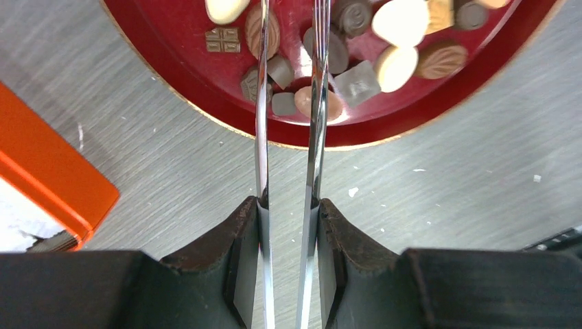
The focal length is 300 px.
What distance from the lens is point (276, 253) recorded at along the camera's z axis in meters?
0.322

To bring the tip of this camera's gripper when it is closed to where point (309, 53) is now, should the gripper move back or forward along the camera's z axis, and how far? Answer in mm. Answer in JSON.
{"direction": "forward", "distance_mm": 62}

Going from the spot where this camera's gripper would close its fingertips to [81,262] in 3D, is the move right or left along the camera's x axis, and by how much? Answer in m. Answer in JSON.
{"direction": "left", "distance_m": 0.022}

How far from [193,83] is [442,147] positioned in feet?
0.719

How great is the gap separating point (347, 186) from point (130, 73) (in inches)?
8.09

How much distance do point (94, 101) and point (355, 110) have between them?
0.674ft

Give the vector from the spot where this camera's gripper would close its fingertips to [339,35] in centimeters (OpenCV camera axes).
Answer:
(3.4, -10.4, 4.5)

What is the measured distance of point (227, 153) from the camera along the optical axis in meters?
0.258

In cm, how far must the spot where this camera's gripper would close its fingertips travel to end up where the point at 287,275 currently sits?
22.0

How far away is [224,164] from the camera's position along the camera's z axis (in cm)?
26.3

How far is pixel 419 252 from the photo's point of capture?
0.034m

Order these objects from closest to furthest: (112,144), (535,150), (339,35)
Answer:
(339,35) → (112,144) → (535,150)

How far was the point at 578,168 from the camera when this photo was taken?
28.8cm

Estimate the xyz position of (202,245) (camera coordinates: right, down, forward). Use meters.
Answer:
(-0.025, 0.022, 0.084)

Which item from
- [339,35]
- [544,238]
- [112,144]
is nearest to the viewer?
[339,35]

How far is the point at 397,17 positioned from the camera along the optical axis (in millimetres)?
190

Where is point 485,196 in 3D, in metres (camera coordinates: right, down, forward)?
(0.198, 0.030, 0.299)

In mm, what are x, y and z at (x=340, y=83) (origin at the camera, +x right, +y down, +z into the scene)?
(35, -59, 212)

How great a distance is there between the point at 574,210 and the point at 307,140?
1.027 ft

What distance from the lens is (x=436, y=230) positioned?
320mm

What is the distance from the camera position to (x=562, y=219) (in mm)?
323

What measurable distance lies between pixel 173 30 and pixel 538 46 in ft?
0.897

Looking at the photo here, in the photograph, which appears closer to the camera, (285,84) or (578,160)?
(285,84)

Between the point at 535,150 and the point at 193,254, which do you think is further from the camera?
the point at 535,150

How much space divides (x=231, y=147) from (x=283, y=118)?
0.172 ft

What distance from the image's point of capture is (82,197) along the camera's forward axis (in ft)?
0.762

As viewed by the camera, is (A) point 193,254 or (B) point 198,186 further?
(B) point 198,186
